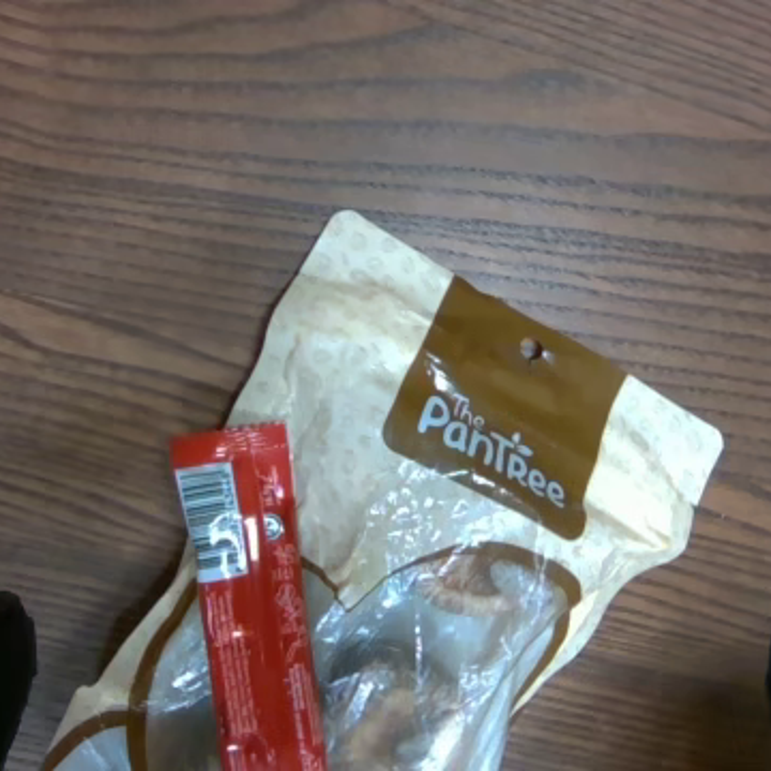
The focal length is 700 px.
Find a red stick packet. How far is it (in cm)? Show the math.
Location: (232, 463)
Opposite edges: (202, 607), (300, 596)
Size in pixels = sqrt((300 - 202)**2 + (607 - 596)**2) = 99 px
Real size ~ 2.7 cm
Depth = focal length * real size / size in pixels = 700 * 2.7 / 99 = 19.1 cm
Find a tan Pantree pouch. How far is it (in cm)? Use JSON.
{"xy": [500, 463], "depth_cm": 20.7}
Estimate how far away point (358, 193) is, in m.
0.224
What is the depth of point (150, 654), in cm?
20.0
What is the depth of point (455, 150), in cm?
22.8
